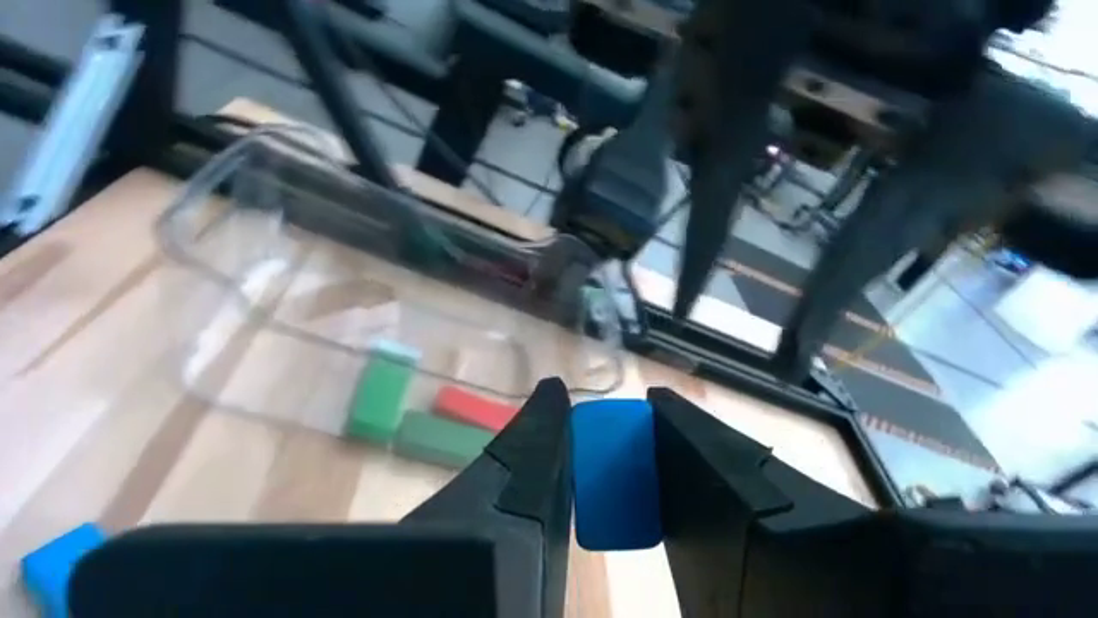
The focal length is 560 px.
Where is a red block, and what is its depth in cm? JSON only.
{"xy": [464, 405], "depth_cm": 38.2}
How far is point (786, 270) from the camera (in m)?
4.02
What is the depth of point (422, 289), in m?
0.48
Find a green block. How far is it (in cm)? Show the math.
Location: (436, 440)
Edge pixels: (436, 465), (449, 420)
Size in pixels = √((449 - 436)² + (465 - 420)²) = 47 px
Real size ≈ 2.9 cm
Depth = focal length · real size / size in pixels = 560 · 2.9 / 47 = 34.6 cm
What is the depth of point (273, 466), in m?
0.30
